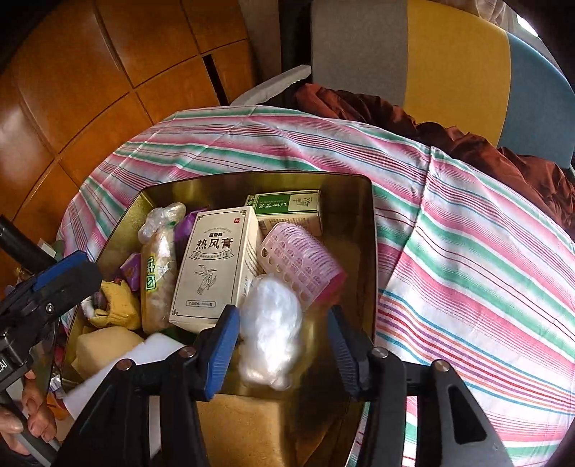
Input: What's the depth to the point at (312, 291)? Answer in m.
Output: It's 0.147 metres away.
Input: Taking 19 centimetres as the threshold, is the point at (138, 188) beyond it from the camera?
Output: yes
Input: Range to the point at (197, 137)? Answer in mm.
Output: Close to 397 millimetres.
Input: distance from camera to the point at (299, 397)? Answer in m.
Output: I'd say 0.136 metres.
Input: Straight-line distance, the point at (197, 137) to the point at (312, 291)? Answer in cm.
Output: They're about 41.6 centimetres apart.
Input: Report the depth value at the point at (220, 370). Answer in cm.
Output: I'd say 7.8 centimetres.
